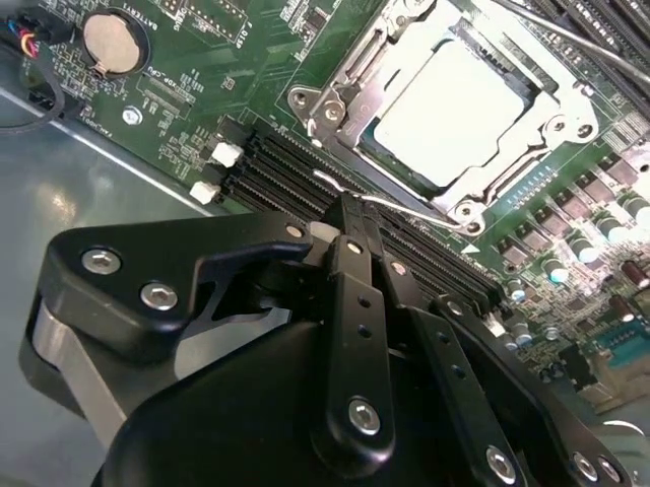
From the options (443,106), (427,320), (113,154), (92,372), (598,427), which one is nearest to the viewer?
(92,372)

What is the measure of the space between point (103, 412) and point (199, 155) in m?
0.126

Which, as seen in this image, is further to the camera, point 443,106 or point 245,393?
point 443,106

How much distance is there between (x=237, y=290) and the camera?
0.106 metres

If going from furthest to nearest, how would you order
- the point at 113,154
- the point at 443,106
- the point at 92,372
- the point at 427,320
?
the point at 113,154
the point at 443,106
the point at 427,320
the point at 92,372

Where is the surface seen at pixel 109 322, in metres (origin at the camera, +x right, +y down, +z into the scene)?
(-0.035, 0.013, 0.065)

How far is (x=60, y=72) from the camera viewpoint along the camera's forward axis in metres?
0.156

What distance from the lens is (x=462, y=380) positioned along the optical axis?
0.081 meters

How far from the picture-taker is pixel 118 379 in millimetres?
64

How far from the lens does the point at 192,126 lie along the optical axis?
16.4 centimetres

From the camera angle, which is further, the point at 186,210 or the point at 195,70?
the point at 186,210

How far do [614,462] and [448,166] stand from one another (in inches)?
4.19

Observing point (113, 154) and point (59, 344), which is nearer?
point (59, 344)

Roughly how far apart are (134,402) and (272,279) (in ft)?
0.164

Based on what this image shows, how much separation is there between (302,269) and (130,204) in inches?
3.78

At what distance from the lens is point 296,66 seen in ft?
0.484

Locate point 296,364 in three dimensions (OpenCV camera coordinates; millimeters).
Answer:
(-5, 23, 75)

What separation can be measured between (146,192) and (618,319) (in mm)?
236

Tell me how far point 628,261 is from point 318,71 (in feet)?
0.535

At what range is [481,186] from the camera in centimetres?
16.2

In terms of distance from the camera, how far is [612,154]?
156 millimetres

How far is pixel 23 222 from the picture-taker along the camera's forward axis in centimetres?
17.9

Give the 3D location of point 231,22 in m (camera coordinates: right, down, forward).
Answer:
(-0.032, -0.077, 0.141)
